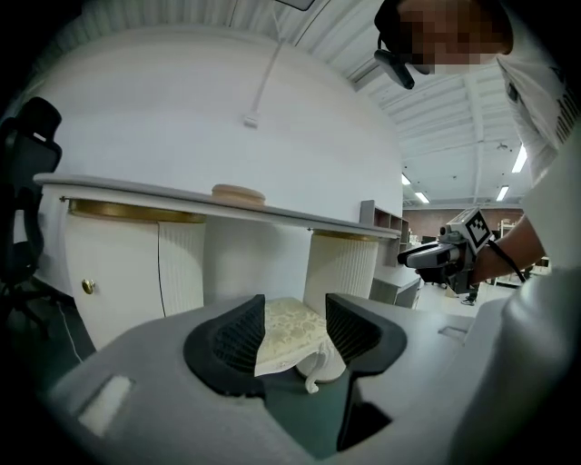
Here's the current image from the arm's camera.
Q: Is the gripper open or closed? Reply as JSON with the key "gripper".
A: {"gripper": "open"}
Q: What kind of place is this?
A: It is an indoor workspace with a long desk, white walls and a white ribbed ceiling.
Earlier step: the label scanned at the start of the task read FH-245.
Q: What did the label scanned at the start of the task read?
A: It read FH-245.
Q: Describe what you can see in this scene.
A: A wide-angle wrist view shows a gripper with black ribbed fingers around a pale patterned cloth. Behind it is a long desk with white cabinets and a round tan object on top, against a white wall. A person with a blurred face stands on the right, with a device on their hand, and a black office chair is on the left.
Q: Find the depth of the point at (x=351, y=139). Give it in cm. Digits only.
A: 108.3
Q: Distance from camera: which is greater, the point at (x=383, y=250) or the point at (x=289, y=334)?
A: point at (x=383, y=250)
